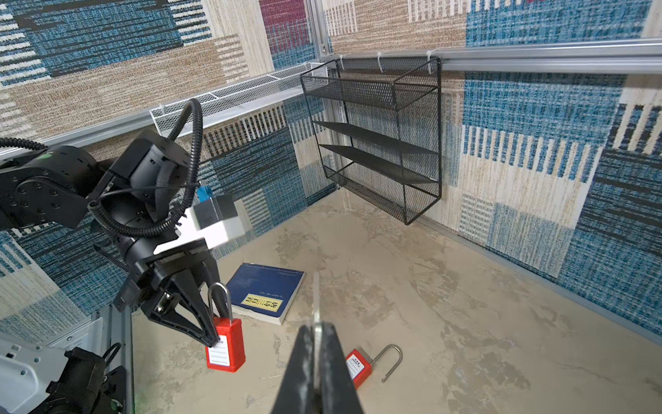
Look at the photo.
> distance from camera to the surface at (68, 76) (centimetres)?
Looks like 48.4 centimetres.
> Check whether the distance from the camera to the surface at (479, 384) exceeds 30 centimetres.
yes
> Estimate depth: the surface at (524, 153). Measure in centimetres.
49.6 centimetres, roughly.
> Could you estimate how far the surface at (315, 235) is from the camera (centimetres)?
It's about 76.2 centimetres away.
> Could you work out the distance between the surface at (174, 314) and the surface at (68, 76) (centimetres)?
It comes to 52.9 centimetres.
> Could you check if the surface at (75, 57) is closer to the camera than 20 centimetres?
no
